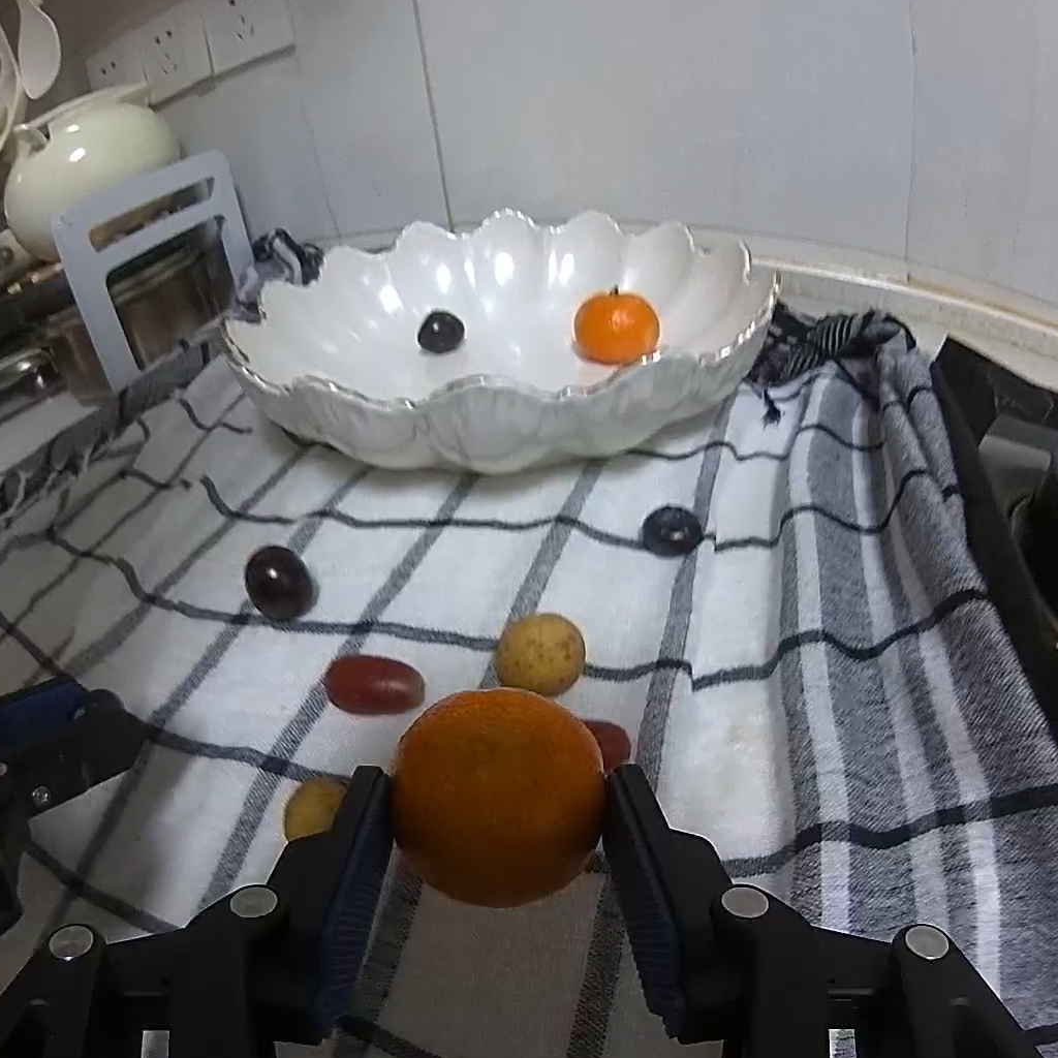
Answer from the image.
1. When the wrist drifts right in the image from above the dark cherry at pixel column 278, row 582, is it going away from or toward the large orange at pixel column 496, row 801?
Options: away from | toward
toward
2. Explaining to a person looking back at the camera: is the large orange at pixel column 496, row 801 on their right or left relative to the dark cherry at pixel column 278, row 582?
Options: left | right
left
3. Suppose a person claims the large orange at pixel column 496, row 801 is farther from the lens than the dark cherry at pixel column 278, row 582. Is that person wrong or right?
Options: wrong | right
wrong
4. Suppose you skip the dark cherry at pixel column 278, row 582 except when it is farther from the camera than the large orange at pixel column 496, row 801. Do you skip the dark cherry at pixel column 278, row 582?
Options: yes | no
no
